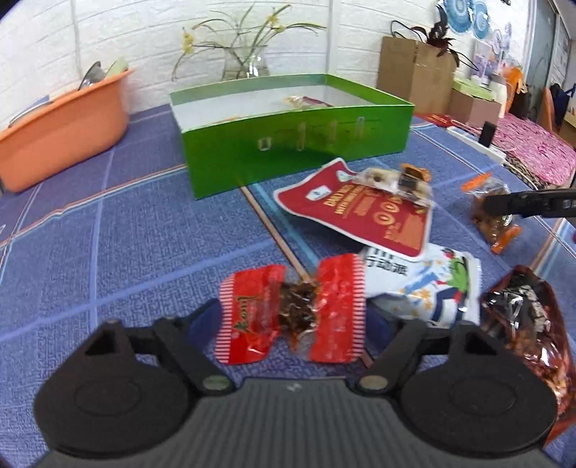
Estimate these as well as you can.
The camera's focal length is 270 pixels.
what depth is the point at column 486, row 259 at
Answer:
Approx. 19.5 centimetres.
Say the depth of the red candy packet at column 288, row 306.
Answer:
Approx. 13.8 centimetres.
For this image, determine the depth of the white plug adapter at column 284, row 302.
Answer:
Not in this picture.
